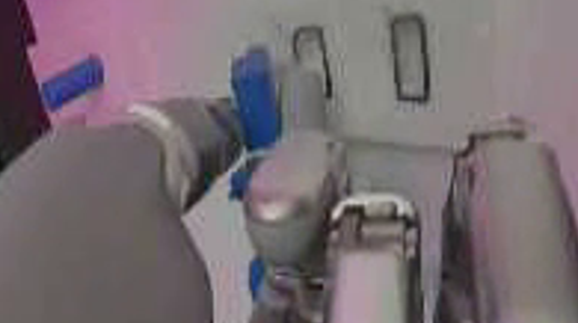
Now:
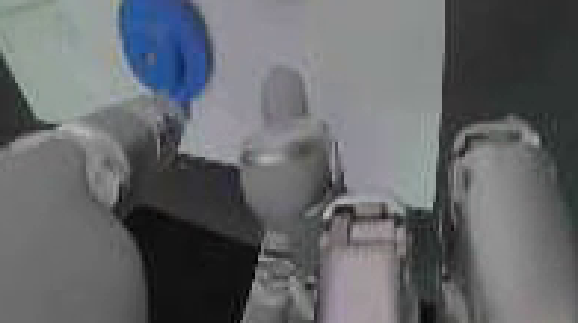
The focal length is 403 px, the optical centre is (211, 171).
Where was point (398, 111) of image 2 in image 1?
out of view
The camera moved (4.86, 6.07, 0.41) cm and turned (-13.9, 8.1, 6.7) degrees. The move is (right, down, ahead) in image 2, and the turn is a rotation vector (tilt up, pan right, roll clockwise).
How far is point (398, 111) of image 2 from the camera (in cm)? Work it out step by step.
Match in image 1: out of view, so can't triangulate
Depth by eye ≈ 17.3 cm
